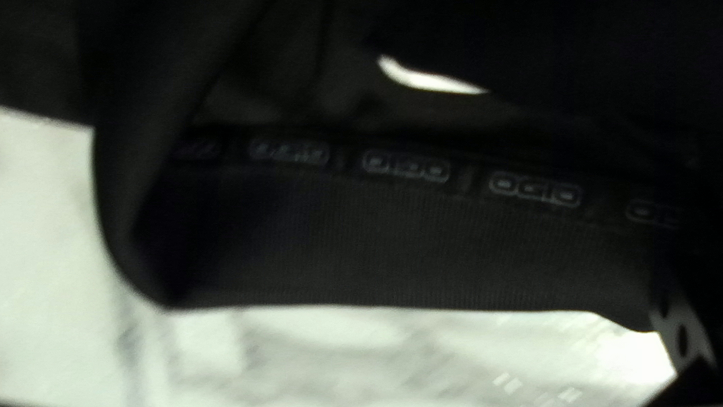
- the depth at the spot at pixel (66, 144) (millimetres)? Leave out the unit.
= 214
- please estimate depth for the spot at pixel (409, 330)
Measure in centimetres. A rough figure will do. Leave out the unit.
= 23
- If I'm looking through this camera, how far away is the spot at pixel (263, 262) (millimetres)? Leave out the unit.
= 173
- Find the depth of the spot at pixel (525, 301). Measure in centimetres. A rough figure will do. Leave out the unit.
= 17
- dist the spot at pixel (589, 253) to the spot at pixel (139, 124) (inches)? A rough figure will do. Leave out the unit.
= 4
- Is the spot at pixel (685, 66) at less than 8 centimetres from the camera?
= No
